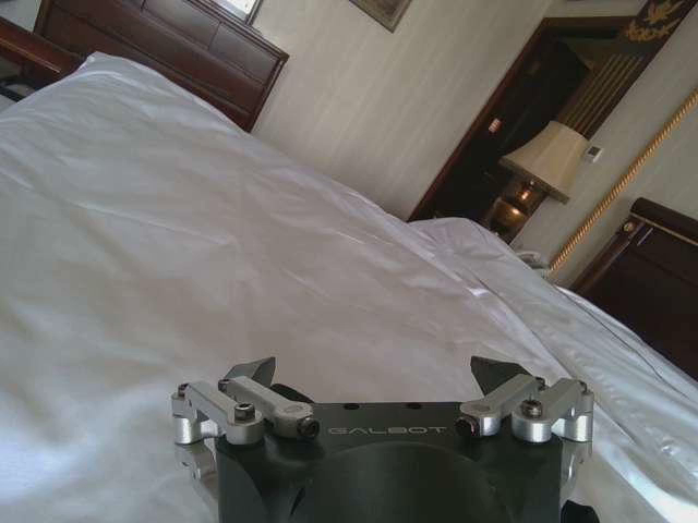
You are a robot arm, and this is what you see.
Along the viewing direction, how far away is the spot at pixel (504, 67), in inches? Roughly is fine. Around 131 inches.
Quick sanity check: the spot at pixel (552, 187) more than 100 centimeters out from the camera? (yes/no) yes
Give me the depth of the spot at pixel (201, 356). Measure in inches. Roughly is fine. Roughly 13 inches.
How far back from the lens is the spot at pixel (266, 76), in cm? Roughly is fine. Roughly 251 centimeters.
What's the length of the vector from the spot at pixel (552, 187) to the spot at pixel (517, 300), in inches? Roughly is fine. It's about 52 inches.
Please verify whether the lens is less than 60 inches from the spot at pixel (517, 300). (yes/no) yes
